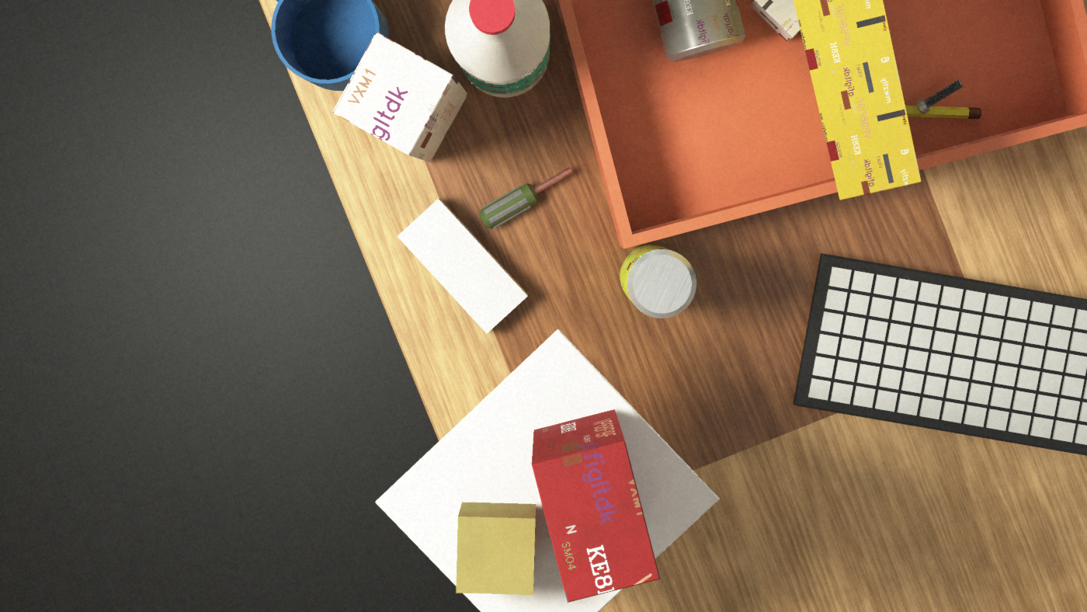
Guess how far the surface at <182, 79> is from the lens. A rough figure will do. -> 2.3m.
What's the distance from my viewpoint to the surface at <651, 530>? A rough figure will do. -> 1.2m.
Find the depth of the bolt at <938, 96>. A rough figure will do. -> 1.3m.
What is the direct line distance between the surface at <425, 560> and the screwdriver at <516, 201>? A rough figure will do. -> 1.1m.
I'm trying to figure out if the box at <592, 506> or the screwdriver at <516, 201> is closer to the camera. Which? -> The box.
